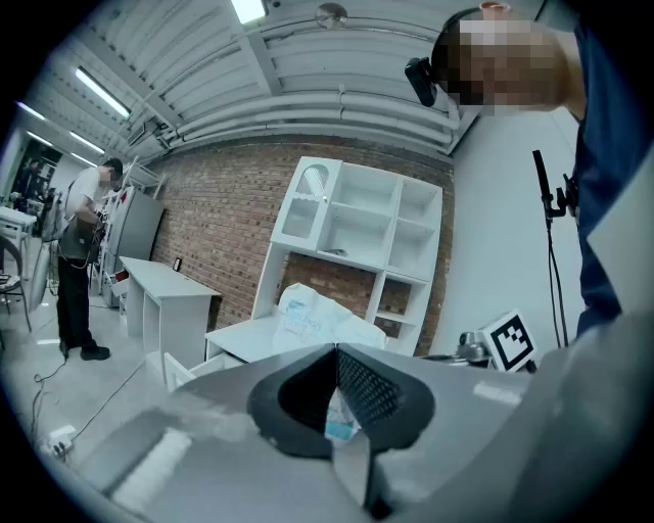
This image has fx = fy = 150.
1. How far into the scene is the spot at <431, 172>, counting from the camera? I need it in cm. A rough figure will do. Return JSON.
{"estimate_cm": 115}
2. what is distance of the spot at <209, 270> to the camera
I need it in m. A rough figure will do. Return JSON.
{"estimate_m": 1.25}
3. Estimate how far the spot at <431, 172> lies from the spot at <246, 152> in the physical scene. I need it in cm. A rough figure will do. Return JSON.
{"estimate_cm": 194}
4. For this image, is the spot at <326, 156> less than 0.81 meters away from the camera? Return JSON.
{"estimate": false}
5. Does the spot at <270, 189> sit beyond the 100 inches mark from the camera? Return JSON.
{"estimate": false}
